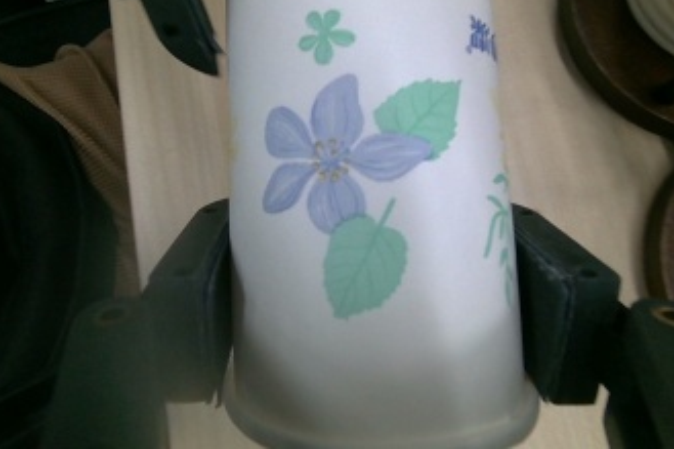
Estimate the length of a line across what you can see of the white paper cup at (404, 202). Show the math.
Physical size ≈ 4.1 cm
Endpoints: (232, 202), (507, 202)
Size in pixels = 507 - 232 = 275 px
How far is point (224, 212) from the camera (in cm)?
8.5
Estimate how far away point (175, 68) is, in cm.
18.6
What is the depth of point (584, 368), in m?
0.06
